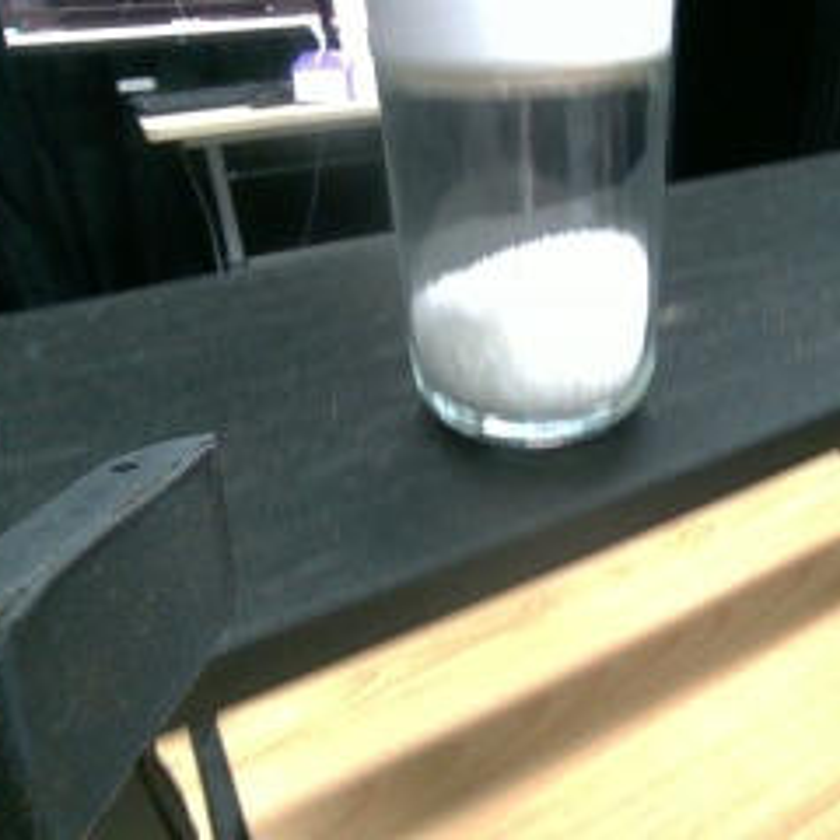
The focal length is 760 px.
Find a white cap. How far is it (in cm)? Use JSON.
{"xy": [432, 33], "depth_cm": 13.1}
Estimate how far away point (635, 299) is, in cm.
16.3
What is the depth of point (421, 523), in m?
0.16
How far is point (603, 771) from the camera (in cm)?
34.4
